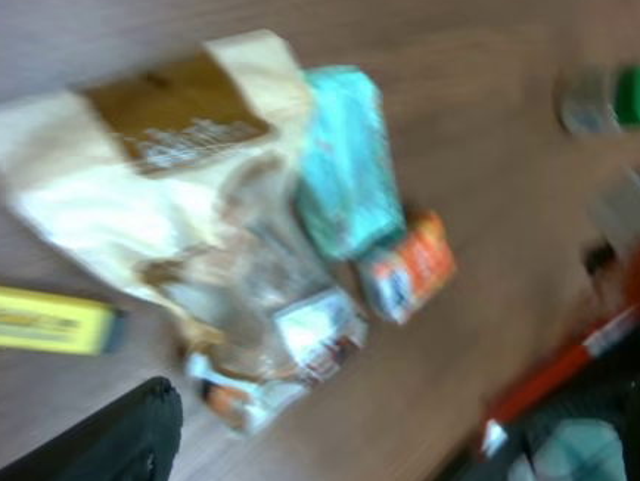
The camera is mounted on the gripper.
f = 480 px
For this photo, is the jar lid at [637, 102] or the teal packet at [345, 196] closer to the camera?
The teal packet.

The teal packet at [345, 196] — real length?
About 12.3 cm.

